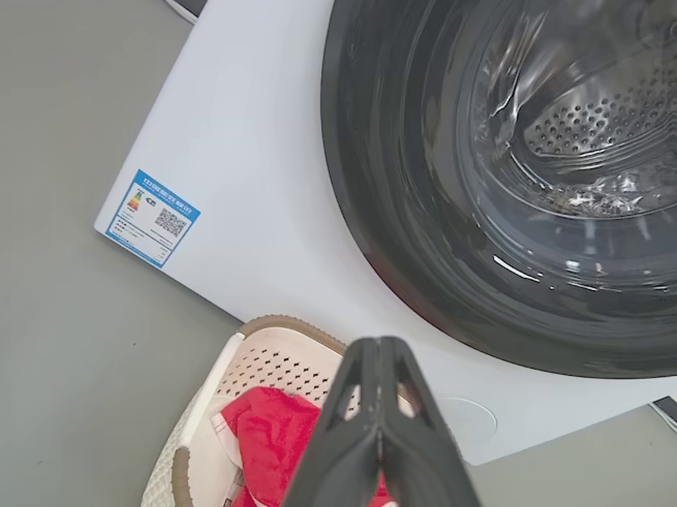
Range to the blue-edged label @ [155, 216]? around 20.6 in
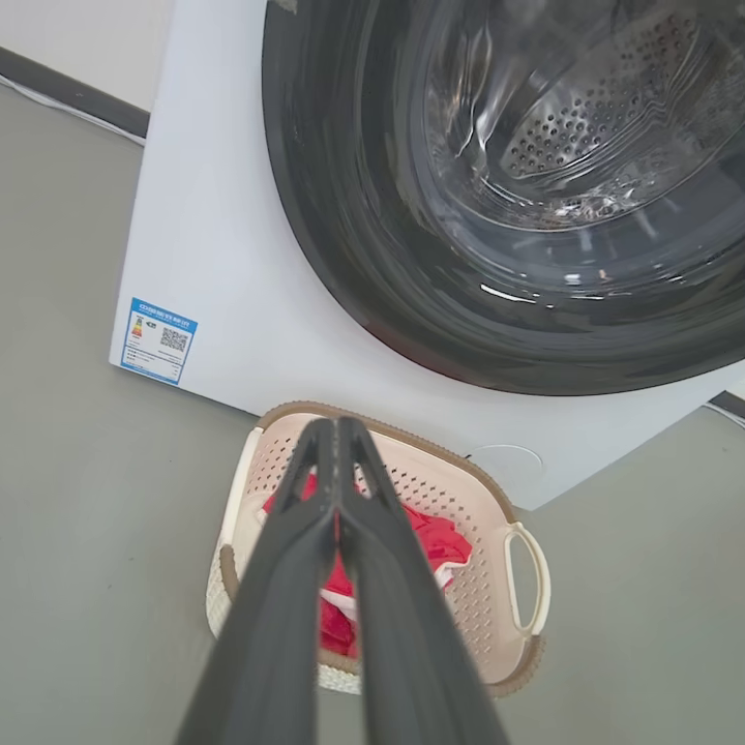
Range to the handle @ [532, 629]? around 17.6 in
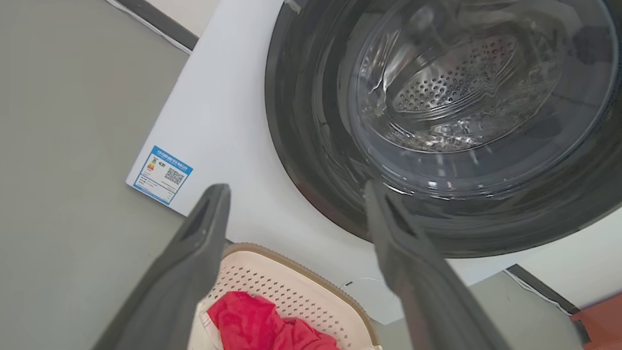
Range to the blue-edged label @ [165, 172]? around 20.5 in
